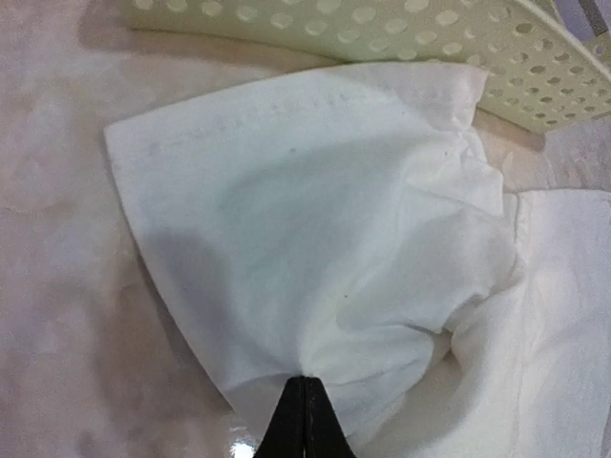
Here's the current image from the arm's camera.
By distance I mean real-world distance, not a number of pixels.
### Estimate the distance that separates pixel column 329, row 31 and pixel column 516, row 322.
156 millimeters.

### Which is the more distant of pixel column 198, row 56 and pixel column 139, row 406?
Pixel column 198, row 56.

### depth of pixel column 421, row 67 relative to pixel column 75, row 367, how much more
35 millimeters.

